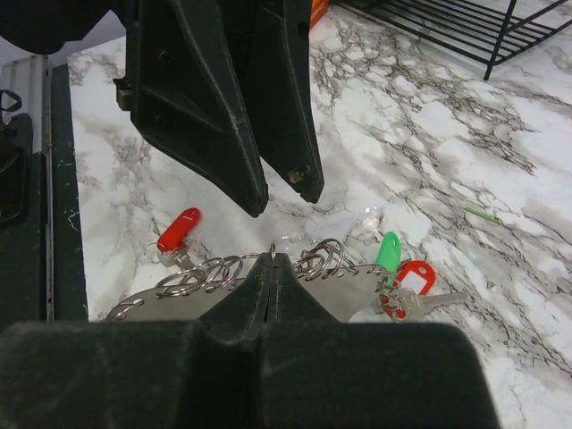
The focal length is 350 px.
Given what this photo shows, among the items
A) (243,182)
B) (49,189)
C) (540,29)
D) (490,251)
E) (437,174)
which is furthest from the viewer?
(540,29)

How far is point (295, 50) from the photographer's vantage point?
16.3cm

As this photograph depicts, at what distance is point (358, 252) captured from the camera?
27.2 centimetres

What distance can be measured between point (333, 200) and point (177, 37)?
18.9cm

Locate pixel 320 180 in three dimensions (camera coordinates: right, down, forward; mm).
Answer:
(15, -16, 163)

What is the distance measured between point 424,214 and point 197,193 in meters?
0.203

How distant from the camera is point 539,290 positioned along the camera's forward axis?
9.24 inches

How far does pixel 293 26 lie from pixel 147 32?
64 millimetres

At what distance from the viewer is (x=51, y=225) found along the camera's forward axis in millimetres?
342

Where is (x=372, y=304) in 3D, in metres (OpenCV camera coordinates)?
(0.058, 0.061, 0.241)

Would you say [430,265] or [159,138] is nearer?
[159,138]

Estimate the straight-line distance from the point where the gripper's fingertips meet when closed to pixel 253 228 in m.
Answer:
0.153

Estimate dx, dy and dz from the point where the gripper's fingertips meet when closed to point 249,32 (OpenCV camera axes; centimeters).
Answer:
(-1.3, -11.1, 2.5)

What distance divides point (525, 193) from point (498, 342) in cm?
13.2

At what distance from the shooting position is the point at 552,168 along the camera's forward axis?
29.4 centimetres

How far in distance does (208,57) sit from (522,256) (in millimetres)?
248

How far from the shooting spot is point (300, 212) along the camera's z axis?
11.94 inches

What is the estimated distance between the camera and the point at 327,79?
1.379 feet

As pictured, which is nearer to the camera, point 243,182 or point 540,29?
point 243,182

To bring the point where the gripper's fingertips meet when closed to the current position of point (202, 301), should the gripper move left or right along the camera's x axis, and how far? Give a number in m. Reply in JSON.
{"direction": "left", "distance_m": 0.032}

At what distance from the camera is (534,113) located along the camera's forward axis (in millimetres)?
337

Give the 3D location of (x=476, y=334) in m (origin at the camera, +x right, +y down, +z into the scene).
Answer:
(0.121, 0.076, 0.223)

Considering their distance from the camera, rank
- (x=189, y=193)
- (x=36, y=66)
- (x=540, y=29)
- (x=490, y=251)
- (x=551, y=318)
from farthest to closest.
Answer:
(x=36, y=66), (x=540, y=29), (x=189, y=193), (x=490, y=251), (x=551, y=318)

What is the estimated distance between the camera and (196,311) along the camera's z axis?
0.156 meters

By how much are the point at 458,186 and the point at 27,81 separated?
61.7 centimetres

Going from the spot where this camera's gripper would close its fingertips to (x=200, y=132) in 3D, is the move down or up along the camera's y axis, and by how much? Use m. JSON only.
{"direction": "up", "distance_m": 0.057}

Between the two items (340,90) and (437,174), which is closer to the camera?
(437,174)
